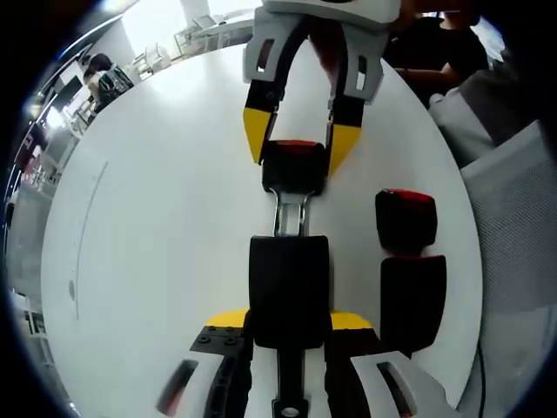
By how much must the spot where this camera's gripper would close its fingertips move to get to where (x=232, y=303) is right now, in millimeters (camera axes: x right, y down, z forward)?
(-46, 4, 13)

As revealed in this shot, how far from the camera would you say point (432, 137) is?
17.7 centimetres

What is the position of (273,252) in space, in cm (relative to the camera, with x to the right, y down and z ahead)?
(-0.9, 1.8, 11.0)

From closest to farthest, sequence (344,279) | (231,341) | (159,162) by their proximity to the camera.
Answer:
(231,341) → (344,279) → (159,162)

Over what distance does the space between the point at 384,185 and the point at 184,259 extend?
193 mm

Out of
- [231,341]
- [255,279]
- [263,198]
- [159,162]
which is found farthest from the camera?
[159,162]

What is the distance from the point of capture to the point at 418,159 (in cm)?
16.4

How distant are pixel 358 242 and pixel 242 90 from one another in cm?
25.6

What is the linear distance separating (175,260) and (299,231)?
0.371 ft

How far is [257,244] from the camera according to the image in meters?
0.112

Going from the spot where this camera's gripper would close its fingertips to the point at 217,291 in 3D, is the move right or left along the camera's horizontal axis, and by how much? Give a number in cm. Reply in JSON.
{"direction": "left", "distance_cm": 6.0}

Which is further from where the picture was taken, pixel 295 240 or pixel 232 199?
pixel 232 199

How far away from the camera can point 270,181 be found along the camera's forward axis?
139mm

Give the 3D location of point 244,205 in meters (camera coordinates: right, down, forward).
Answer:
(-0.037, -0.014, 0.154)

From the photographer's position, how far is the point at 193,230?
0.488 ft

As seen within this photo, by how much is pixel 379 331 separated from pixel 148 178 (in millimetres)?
285

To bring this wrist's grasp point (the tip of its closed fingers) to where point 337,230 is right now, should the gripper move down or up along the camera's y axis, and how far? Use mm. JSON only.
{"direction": "up", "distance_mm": 52}

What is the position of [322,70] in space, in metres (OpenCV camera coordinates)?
(0.059, -0.259, 0.232)

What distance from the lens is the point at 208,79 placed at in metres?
0.243

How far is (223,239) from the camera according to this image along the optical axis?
145mm

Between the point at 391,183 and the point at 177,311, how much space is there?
228 mm

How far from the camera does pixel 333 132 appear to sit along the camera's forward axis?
118 millimetres

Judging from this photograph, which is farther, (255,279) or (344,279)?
(344,279)

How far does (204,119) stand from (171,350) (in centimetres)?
26.5

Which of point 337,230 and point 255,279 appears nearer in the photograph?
point 255,279

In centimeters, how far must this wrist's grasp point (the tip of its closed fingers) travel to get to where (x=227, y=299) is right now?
5.2

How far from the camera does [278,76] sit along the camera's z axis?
9.8 cm
